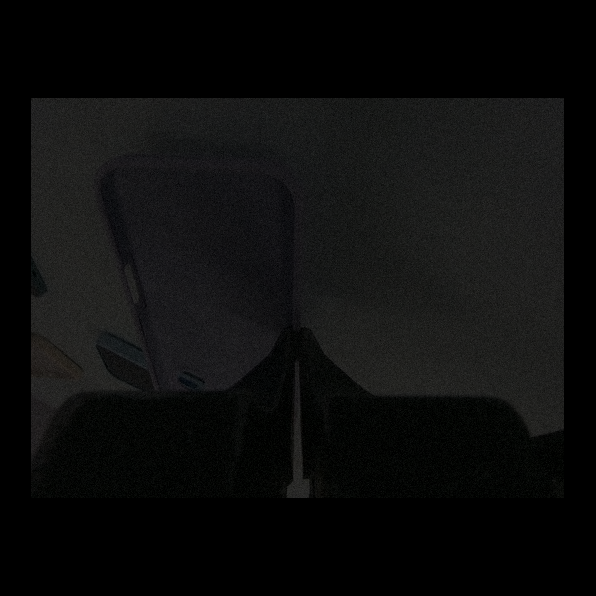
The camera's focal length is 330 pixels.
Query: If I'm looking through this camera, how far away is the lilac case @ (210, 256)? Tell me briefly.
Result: About 14.8 cm from the camera.
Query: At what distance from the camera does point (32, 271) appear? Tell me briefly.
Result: I'd estimate 25.6 cm.
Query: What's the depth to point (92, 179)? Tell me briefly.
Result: Around 16.6 cm.
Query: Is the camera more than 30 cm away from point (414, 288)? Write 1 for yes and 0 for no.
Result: 0
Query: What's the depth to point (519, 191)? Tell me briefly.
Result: Point (519, 191) sits about 10.1 cm away.
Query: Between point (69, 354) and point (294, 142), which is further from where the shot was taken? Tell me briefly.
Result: That would be point (69, 354).
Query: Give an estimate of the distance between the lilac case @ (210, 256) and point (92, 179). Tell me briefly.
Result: About 8.1 cm apart.
